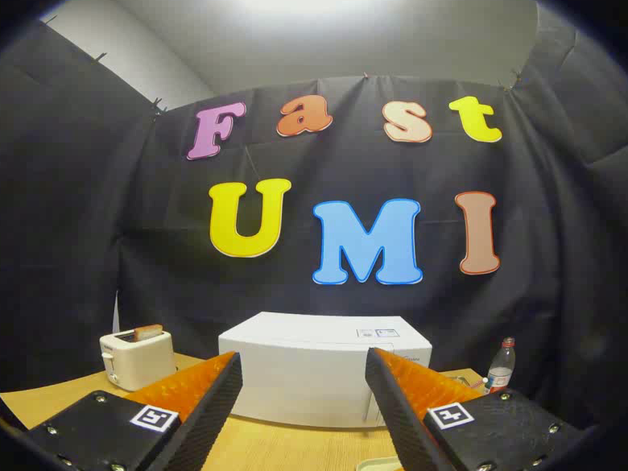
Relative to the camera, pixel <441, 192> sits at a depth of seventy-nine centimetres.
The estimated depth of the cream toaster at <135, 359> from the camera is forty-six centimetres.
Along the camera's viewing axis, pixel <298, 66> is one hundred ninety-four centimetres out.
